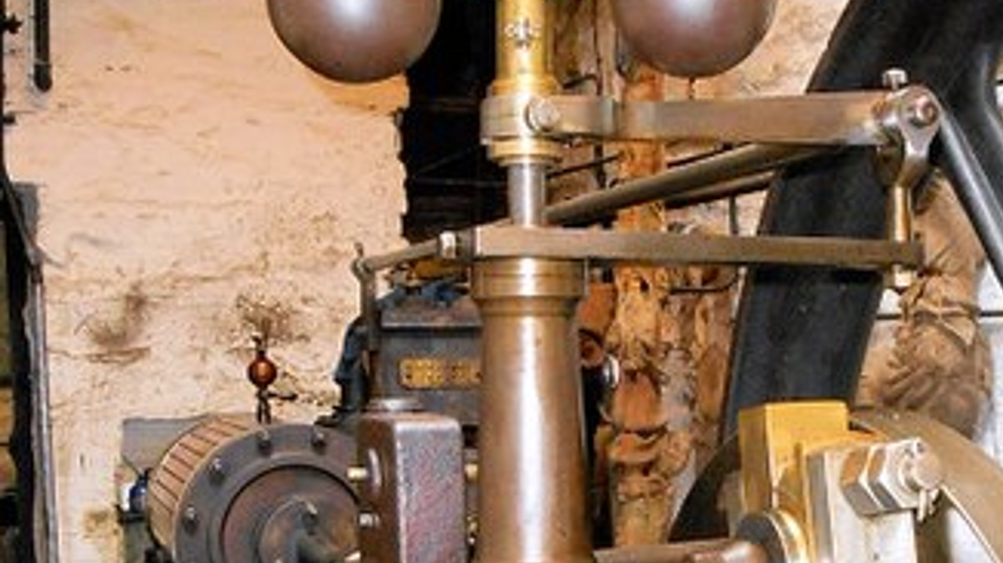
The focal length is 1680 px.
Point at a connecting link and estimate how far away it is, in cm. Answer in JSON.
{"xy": [903, 155], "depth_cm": 145.7}
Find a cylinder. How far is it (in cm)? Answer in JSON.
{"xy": [530, 429], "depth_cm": 143.4}
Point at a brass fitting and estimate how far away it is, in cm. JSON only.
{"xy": [841, 552], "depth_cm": 135.4}
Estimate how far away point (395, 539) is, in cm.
162.3
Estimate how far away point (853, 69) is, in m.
1.955
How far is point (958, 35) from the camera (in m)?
1.897
